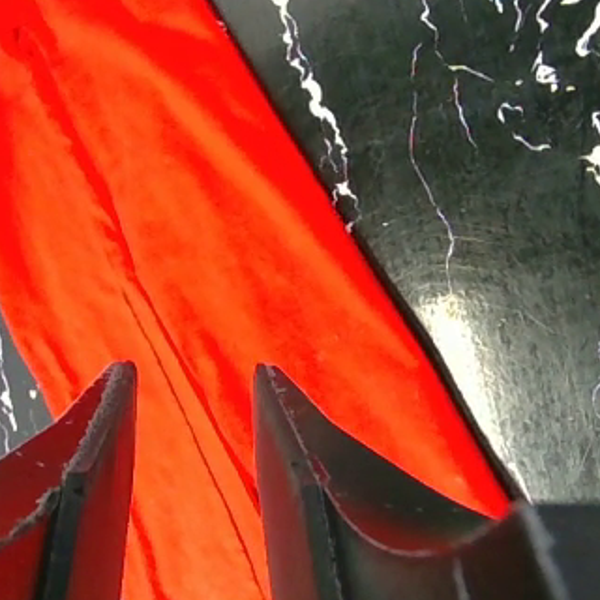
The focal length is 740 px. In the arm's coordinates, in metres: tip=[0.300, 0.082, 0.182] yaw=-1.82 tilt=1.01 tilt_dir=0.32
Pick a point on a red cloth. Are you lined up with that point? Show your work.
Red cloth: at (158, 229)
Spot straight below the gripper: (491, 306)
Error right in the picture ≈ -0.158 m
Error up in the picture ≈ 0.030 m
Picture right, in the arm's axes = (cos(yaw), sin(yaw)) = (cos(-1.82), sin(-1.82)) = (-0.247, -0.969)
Picture up, in the arm's axes = (-sin(yaw), cos(yaw)) = (0.969, -0.247)
Move = error right × picture right + error up × picture up = -0.158 × (-0.247, -0.969) + 0.030 × (0.969, -0.247) = (0.068, 0.146) m
Goal = tip + move = (0.300, 0.082) + (0.068, 0.146) = (0.368, 0.228) m
Distance to move = √(0.068² + 0.146²) = 0.161 m
Lined up (within 0.02 m)? 0.161 ≥ 0.02, so no
